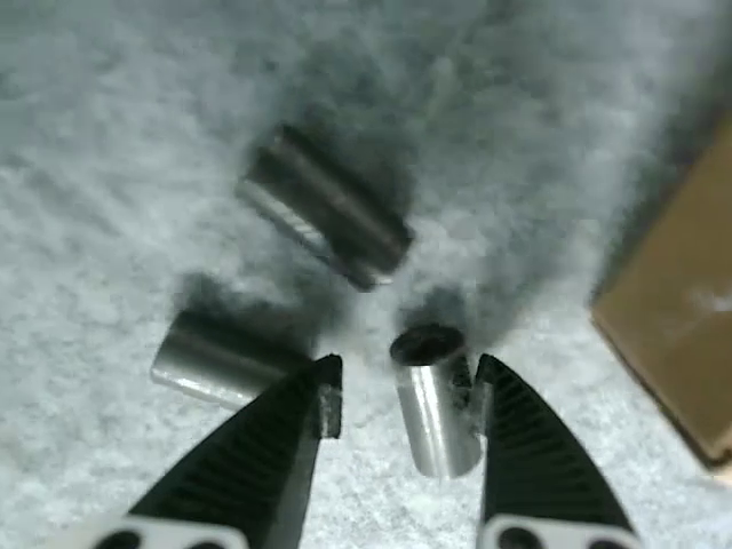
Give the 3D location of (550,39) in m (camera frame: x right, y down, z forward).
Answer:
(0.034, -0.047, 0.104)

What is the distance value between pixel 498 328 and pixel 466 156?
0.144ft

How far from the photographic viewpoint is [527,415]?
0.332 ft

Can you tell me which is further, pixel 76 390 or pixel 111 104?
pixel 76 390

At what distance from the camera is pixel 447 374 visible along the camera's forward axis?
11.9 cm

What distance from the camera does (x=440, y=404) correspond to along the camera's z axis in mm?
120

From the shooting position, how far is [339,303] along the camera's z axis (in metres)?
0.125

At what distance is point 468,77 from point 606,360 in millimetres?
79

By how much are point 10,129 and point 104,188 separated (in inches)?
0.84

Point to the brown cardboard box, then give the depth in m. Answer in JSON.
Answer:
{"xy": [676, 320], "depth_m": 0.097}

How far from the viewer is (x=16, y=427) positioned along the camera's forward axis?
137mm

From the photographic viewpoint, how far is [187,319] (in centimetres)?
12.1

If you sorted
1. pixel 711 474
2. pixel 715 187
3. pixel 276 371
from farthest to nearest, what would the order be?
1. pixel 276 371
2. pixel 715 187
3. pixel 711 474

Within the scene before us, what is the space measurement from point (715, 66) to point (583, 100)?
2.8 centimetres

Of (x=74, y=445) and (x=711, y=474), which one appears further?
(x=74, y=445)

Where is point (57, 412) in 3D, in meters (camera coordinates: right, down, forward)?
(-0.084, 0.036, 0.136)

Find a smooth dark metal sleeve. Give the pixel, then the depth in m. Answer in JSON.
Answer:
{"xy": [432, 406], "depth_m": 0.120}

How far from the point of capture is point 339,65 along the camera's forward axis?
0.343ft

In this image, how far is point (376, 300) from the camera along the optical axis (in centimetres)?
12.5
